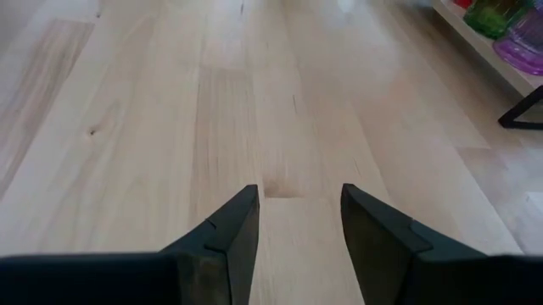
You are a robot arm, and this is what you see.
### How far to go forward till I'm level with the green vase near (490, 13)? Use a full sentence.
The along-axis distance from the fingertips to the green vase near (490, 13) works out to 27.1 centimeters.

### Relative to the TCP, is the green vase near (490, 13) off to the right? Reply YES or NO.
YES.

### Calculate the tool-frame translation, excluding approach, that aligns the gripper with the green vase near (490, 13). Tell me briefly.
Move 25.1 centimeters to the right and 9.7 centimeters up.

